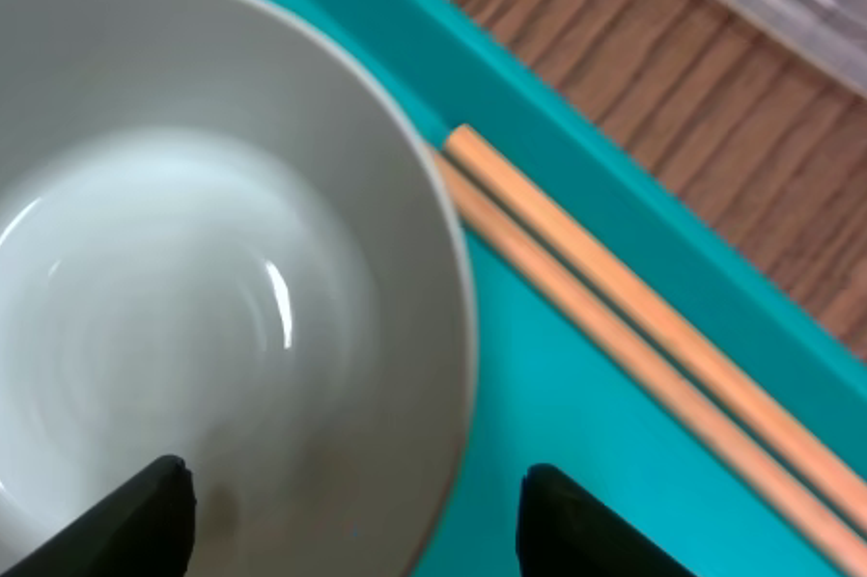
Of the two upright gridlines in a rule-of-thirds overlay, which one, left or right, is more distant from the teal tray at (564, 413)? left
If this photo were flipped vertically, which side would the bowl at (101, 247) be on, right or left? left
